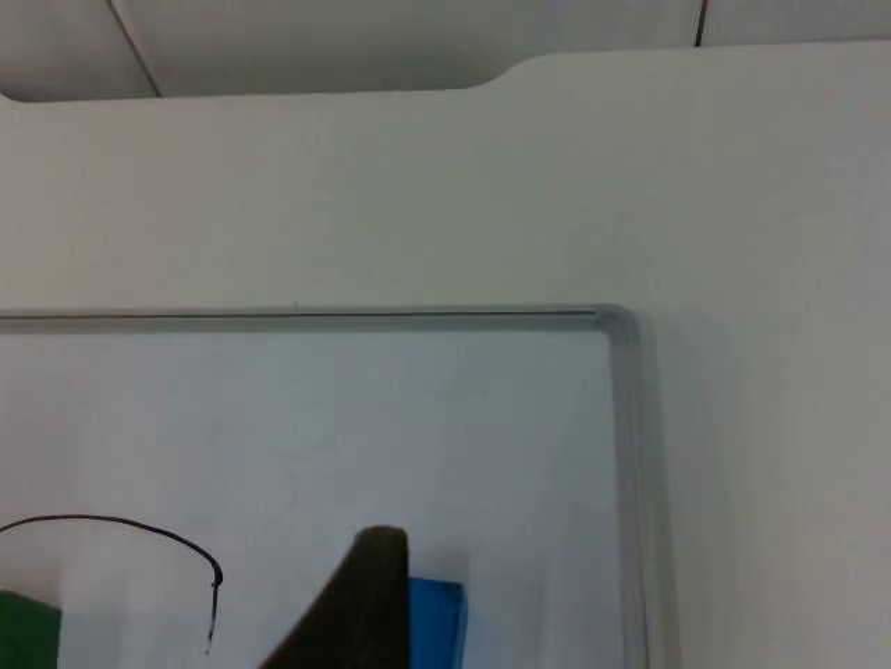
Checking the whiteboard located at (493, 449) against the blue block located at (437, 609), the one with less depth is the blue block.
